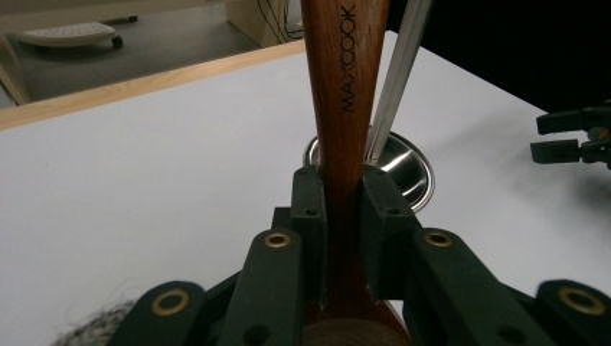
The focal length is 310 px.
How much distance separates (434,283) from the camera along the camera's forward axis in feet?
0.190

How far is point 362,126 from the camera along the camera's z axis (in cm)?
8.6

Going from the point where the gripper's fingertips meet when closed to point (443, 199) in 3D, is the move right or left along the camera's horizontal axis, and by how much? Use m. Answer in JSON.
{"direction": "right", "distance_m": 0.135}

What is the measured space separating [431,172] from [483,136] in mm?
119

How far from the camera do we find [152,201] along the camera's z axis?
0.967ft

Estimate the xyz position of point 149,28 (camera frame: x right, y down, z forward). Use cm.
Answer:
(-87.1, -80.8, 172.7)

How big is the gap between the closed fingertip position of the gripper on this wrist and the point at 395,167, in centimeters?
24.9

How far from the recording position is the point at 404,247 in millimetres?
75

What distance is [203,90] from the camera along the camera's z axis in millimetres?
425

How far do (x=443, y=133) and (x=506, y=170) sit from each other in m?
0.085

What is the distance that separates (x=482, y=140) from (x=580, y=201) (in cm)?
12.1

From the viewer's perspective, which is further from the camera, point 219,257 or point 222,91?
point 222,91

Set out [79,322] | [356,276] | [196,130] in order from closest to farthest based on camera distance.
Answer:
[356,276], [79,322], [196,130]

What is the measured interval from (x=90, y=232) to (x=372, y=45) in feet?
0.950

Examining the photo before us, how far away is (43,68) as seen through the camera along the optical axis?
138.3cm

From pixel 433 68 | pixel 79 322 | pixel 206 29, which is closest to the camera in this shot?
pixel 79 322

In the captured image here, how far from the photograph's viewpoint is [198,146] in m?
0.350

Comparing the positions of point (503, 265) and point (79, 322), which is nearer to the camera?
point (79, 322)

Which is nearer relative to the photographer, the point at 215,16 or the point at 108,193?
the point at 108,193

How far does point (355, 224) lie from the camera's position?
0.096 metres

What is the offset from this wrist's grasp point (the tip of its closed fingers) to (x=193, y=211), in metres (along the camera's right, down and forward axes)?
(-0.114, 0.028, 0.178)

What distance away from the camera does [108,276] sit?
243 mm

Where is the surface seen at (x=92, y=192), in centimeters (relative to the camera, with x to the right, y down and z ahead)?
(-20.2, 1.8, 29.5)

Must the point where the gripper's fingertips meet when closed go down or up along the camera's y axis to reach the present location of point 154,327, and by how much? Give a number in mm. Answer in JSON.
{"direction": "down", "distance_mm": 17}

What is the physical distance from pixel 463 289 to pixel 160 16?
2.207 meters

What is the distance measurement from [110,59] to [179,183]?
1.523m

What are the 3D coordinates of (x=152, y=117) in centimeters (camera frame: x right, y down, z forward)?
(-18.6, -6.8, 37.7)
